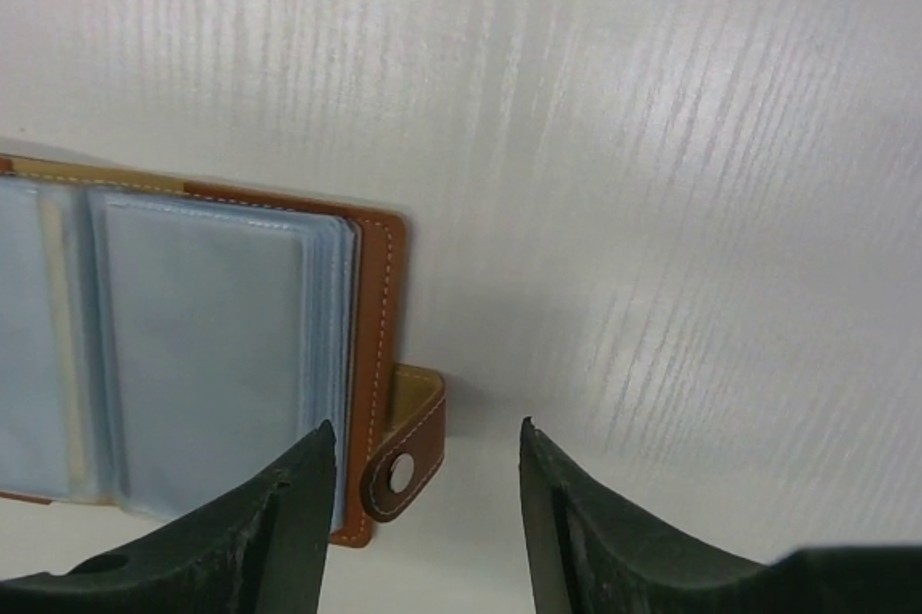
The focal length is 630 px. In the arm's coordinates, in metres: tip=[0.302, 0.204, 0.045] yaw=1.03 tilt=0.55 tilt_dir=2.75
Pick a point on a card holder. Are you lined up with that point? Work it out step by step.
Card holder: pixel (224, 317)
Where the gripper would land: (431, 427)
Gap right in the image: about -0.053 m
Gap up in the image: about 0.026 m
Image right, in the arm's axes = (cos(yaw), sin(yaw)) = (cos(1.03), sin(1.03)) = (0.515, 0.857)
Image up, in the arm's axes = (-sin(yaw), cos(yaw)) = (-0.857, 0.515)
Move = gap right * image right + gap up * image up = -0.053 * (0.515, 0.857) + 0.026 * (-0.857, 0.515) = (-0.050, -0.032) m
Goal = tip + move = (0.302, 0.204) + (-0.050, -0.032) = (0.252, 0.172) m
Distance to move = sqrt((-0.050)^2 + (-0.032)^2) = 0.059 m
Lined up (within 0.02 m)? 0.059 >= 0.02, so no
